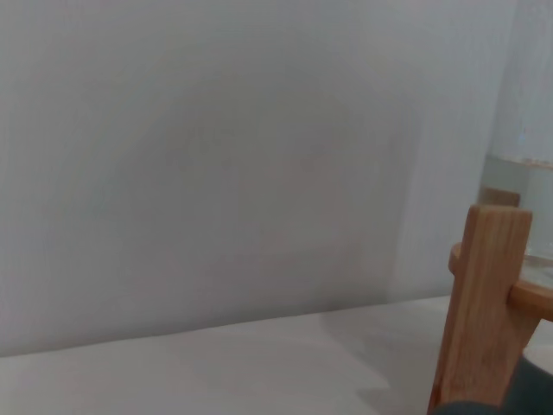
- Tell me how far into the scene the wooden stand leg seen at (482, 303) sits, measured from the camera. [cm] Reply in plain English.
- Relative to the camera, the wooden stand leg seen at (482, 303) sits at a depth of 27.9cm.
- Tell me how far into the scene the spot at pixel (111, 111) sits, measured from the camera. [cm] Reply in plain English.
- Relative to the camera, the spot at pixel (111, 111) sits at a depth of 35.0cm.
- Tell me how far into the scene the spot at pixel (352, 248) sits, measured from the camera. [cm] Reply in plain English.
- Relative to the camera, the spot at pixel (352, 248) sits at a depth of 49.2cm.
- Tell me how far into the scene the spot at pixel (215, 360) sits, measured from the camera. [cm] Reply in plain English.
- Relative to the camera, the spot at pixel (215, 360) sits at a depth of 36.8cm.
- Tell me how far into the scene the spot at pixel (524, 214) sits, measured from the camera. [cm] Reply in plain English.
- Relative to the camera, the spot at pixel (524, 214) sits at a depth of 27.8cm.
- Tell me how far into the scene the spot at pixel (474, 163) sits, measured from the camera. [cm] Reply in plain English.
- Relative to the camera, the spot at pixel (474, 163) sits at a depth of 55.5cm.
